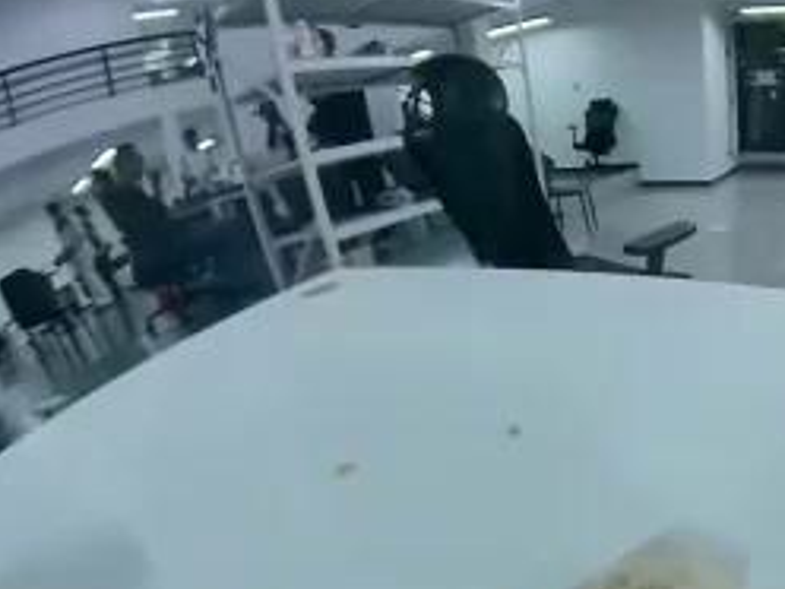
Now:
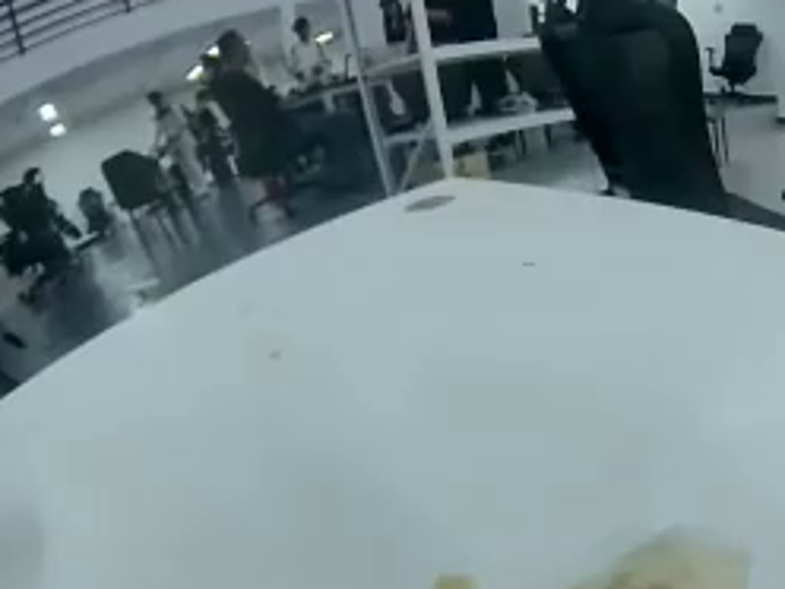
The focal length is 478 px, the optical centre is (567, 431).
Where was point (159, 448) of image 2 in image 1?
[145, 462]
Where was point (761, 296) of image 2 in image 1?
[546, 314]
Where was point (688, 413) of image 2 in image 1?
[485, 379]
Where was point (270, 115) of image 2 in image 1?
[160, 225]
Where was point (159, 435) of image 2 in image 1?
[142, 456]
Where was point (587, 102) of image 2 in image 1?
[450, 194]
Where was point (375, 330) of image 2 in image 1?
[291, 374]
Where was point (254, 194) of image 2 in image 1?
[149, 306]
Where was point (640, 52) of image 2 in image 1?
[486, 149]
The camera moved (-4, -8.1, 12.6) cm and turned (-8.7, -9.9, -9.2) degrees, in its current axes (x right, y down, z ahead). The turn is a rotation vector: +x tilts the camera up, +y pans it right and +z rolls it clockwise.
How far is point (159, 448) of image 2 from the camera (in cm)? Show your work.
Match in image 1: (145, 462)
Lens distortion: too large to triangulate
Depth by eye: about 21.4 cm
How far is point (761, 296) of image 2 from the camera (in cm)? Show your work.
Match in image 1: (546, 314)
Lens distortion: too large to triangulate
Depth by eye: about 26.1 cm
